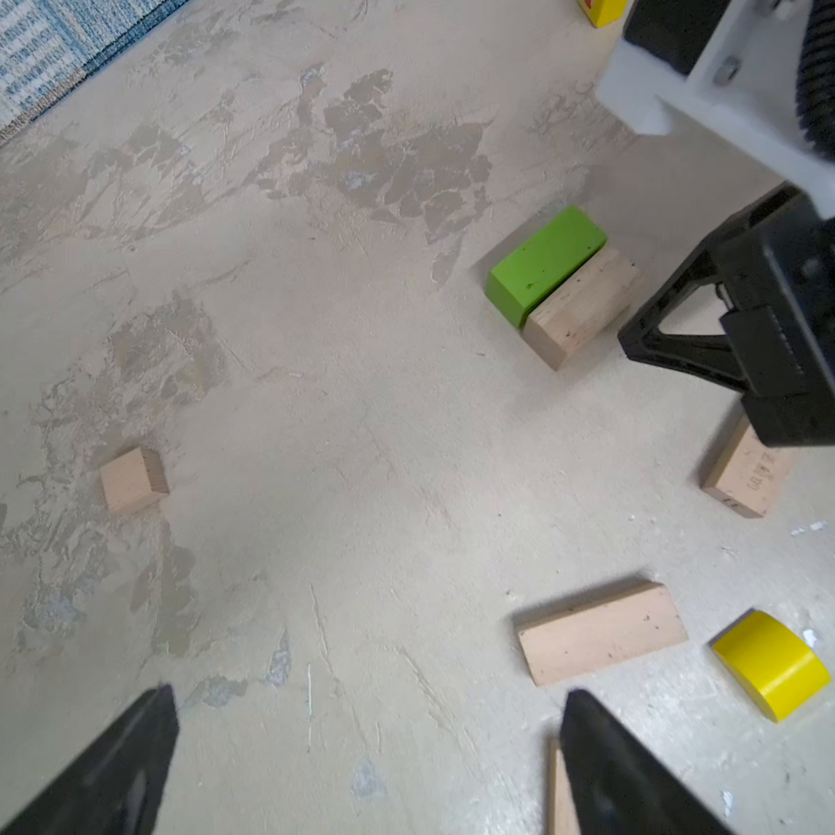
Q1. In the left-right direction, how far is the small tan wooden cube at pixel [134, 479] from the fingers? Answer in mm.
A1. Maybe 139 mm to the left.

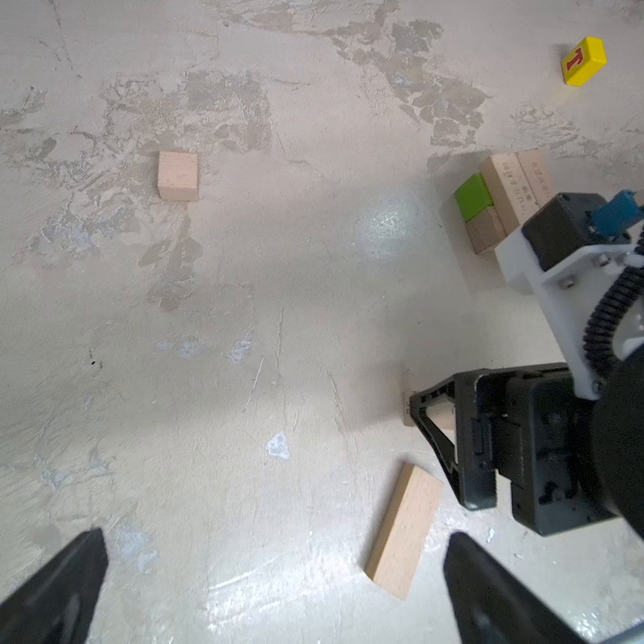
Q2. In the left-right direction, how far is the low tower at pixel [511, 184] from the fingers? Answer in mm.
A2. Maybe 193 mm to the right.

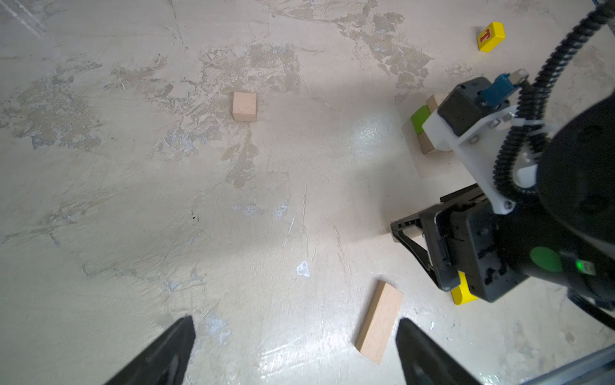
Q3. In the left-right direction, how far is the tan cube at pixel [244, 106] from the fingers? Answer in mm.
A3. Maybe 62 mm to the left.

